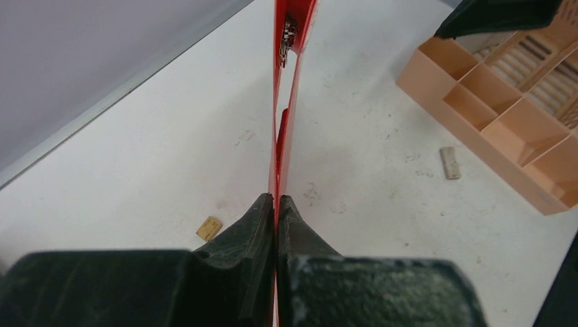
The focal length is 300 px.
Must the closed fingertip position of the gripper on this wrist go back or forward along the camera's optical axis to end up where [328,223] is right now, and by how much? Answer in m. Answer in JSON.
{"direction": "forward", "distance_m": 0.294}

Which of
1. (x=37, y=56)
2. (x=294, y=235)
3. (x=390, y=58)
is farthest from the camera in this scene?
(x=390, y=58)

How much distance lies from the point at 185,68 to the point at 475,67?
487 mm

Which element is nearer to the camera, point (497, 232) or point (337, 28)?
point (497, 232)

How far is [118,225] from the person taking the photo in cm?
42.7

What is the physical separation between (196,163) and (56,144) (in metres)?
0.229

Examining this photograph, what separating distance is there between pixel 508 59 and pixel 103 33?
0.724 m

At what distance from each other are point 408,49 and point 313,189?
1.144 feet

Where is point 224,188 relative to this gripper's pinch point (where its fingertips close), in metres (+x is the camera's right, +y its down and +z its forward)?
(-0.091, 0.016, 0.305)

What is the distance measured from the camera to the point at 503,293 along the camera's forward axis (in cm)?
41.8

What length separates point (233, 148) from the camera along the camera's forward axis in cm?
48.0

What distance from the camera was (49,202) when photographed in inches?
17.05

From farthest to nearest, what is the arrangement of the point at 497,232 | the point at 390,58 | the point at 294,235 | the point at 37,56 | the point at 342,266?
the point at 390,58, the point at 497,232, the point at 37,56, the point at 294,235, the point at 342,266

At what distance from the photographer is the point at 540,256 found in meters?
0.439

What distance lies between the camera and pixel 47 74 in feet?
1.376

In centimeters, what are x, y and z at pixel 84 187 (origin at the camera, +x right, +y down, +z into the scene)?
(-30.9, 3.1, 44.4)

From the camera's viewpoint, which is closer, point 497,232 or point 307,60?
point 497,232

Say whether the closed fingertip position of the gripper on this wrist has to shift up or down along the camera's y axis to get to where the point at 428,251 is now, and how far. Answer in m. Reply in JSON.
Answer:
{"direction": "down", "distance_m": 0.108}

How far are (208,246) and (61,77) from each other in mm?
502

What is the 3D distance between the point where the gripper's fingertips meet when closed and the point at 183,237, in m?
0.323

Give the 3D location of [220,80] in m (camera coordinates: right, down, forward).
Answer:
(-0.119, -0.155, 0.526)

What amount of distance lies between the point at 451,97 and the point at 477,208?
18.5 cm

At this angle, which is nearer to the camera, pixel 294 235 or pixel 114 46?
pixel 294 235

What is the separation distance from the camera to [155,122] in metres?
0.490

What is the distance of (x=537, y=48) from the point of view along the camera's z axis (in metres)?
0.584

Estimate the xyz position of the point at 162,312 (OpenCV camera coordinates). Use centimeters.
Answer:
(-1.3, 1.5, 3.1)

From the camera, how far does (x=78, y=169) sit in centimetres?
45.4
